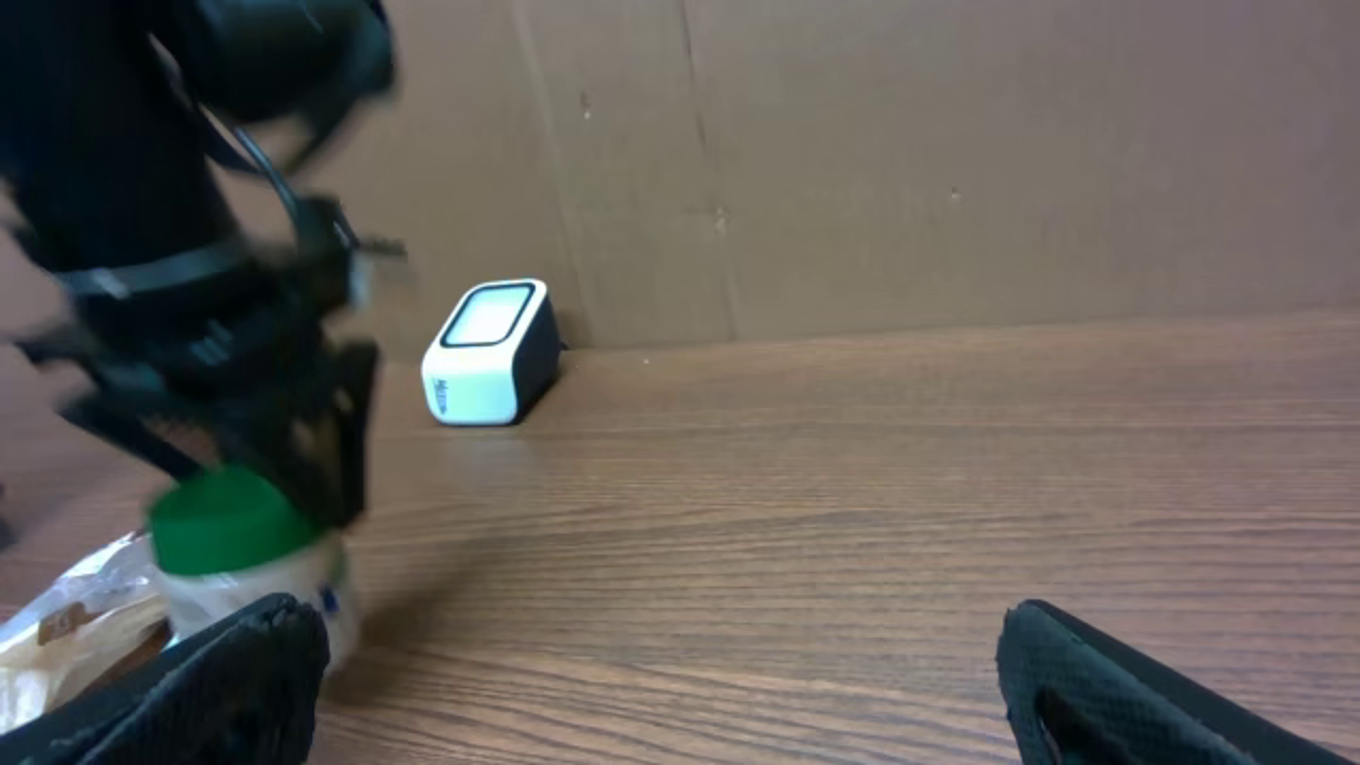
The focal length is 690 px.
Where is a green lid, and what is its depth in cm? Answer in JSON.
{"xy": [228, 528], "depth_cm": 26.3}
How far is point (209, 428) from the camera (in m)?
0.23
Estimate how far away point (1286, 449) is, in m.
0.38
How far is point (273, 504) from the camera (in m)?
0.27
